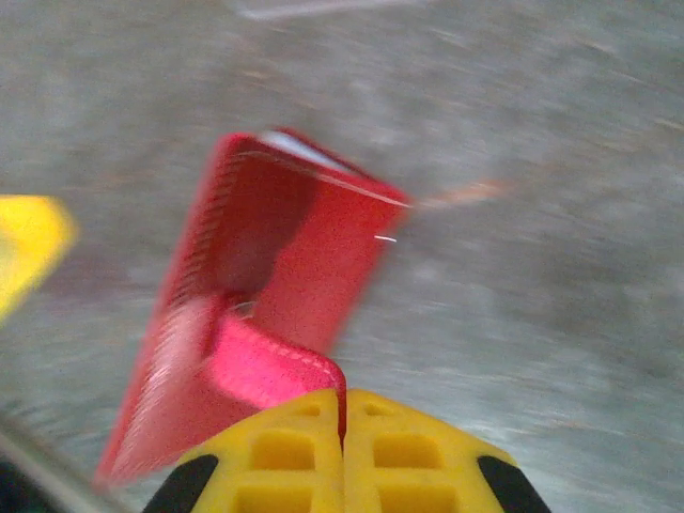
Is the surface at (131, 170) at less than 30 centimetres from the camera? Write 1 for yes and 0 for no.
1
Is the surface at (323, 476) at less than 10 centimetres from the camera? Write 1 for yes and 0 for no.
1
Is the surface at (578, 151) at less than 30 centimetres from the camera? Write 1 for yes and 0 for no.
1
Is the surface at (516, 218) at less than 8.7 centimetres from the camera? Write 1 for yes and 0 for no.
0
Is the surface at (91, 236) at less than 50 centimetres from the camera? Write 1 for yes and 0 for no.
1
